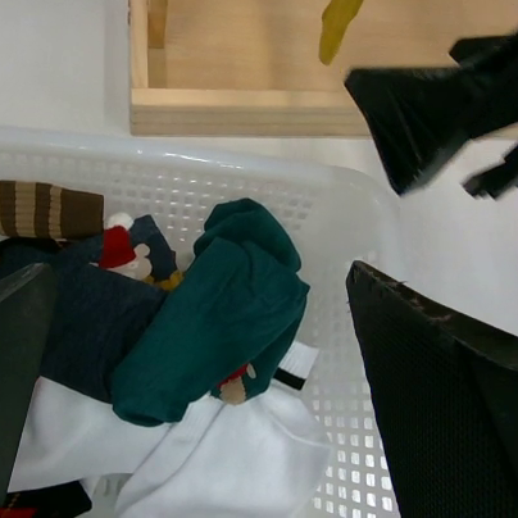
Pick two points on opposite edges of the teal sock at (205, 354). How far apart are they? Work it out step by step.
Real size ≈ 15.5 cm
Opposite edges: (163, 423), (282, 229)
Apparent size = √((282 - 163)² + (423 - 229)²) = 228 px
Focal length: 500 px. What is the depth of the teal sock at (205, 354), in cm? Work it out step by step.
Distance from the camera = focal length · real size / apparent size = 500 · 15.5 / 228 = 34.0 cm
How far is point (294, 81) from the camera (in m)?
0.482
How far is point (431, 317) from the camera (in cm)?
9.9
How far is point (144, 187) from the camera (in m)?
0.346
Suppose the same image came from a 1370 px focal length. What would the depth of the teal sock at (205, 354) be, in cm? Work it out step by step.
Distance from the camera = focal length · real size / apparent size = 1370 · 15.5 / 228 = 93.1 cm
